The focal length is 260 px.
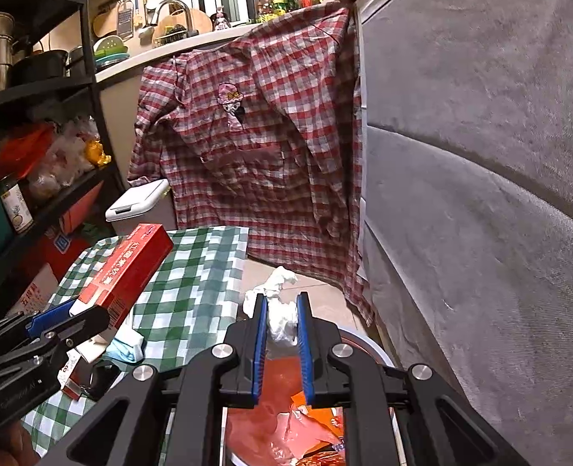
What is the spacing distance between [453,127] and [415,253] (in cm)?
16.8

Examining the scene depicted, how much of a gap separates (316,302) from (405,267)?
0.472 m

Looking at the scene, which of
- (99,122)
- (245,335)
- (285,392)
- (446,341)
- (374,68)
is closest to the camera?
(245,335)

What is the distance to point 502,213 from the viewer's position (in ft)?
0.476

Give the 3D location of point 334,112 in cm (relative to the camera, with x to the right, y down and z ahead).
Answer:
(9.4, -23.6, 46.4)

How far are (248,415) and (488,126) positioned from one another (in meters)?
0.529

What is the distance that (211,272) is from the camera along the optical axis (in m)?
0.450

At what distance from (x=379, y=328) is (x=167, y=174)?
2.681ft

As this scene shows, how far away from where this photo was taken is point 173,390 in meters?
0.062

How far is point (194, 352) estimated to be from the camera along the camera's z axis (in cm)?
31.0

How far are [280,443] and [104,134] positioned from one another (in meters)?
1.083

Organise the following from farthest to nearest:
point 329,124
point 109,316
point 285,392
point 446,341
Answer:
point 329,124 > point 285,392 > point 446,341 > point 109,316

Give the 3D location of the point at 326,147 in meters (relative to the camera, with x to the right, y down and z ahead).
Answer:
(0.081, -0.171, 0.498)

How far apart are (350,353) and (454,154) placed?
0.716 feet

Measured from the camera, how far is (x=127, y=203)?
2.371 ft

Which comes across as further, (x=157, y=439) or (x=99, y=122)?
(x=99, y=122)

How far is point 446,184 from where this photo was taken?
222mm

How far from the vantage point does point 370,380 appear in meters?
0.061

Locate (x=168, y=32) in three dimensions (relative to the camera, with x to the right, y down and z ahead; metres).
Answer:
(-0.548, -0.952, 0.859)

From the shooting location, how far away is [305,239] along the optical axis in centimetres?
80.1

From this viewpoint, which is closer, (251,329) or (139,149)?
(251,329)

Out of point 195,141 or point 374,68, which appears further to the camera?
point 195,141

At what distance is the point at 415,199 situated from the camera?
293mm
